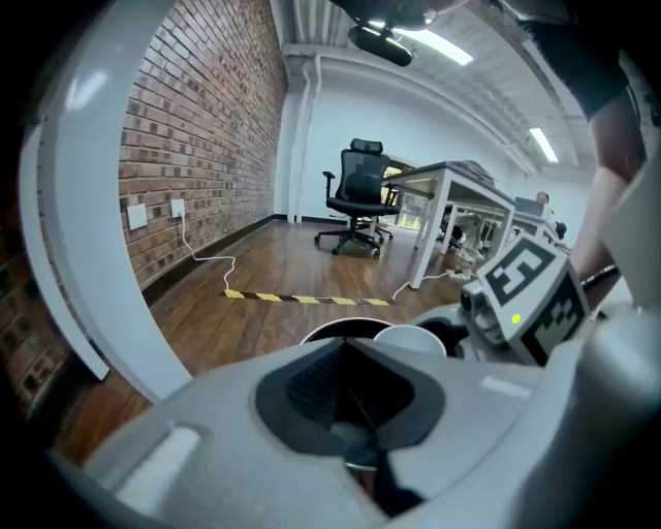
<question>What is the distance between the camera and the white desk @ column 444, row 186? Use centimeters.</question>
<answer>about 64.2 cm</answer>
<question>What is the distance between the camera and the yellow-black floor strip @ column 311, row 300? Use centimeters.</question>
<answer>about 67.3 cm</answer>
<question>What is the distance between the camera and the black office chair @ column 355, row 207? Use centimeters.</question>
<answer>about 113.0 cm</answer>
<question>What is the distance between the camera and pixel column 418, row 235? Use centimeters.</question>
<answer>about 189.8 cm</answer>
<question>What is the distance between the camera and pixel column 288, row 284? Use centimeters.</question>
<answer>about 75.8 cm</answer>
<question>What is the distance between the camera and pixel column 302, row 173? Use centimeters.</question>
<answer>about 195.1 cm</answer>
